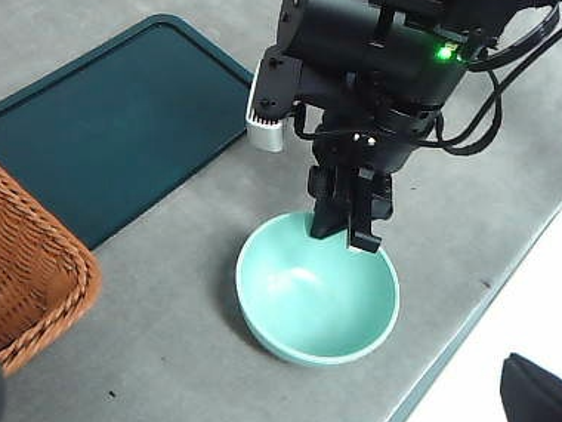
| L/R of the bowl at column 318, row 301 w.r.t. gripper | right |
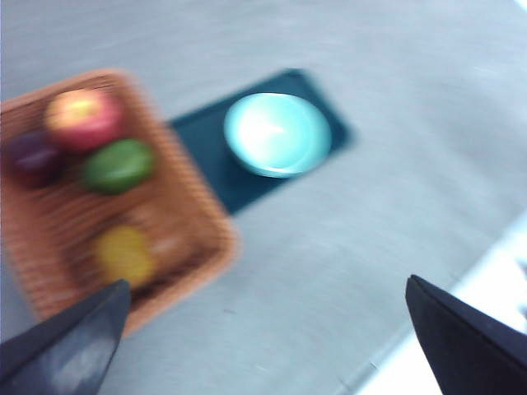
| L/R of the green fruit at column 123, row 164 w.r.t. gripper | left |
